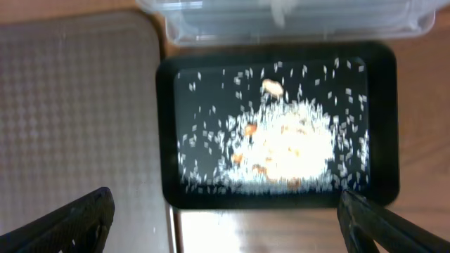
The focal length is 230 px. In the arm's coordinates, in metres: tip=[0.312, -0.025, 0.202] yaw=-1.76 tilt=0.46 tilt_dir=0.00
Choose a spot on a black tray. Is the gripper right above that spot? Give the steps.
Black tray: pixel (368, 55)
Spot straight below the gripper: (237, 155)
Offset right in the picture ~ 0.157 m
Offset up in the picture ~ 0.126 m
Picture right, in the arm's axes = (cos(yaw), sin(yaw)) = (cos(-1.76), sin(-1.76)) = (-0.188, -0.982)
Picture up, in the arm's axes = (-sin(yaw), cos(yaw)) = (0.982, -0.188)
Move = offset right * picture right + offset up * picture up = 0.157 * (-0.188, -0.982) + 0.126 * (0.982, -0.188) = (0.094, -0.178) m
Target = tip + move = (0.312, -0.025) + (0.094, -0.178) = (0.406, -0.203) m
Length of the move = sqrt(0.094**2 + (-0.178)**2) = 0.201 m
Lined up (within 0.02 m)? 0.201 >= 0.02, so no
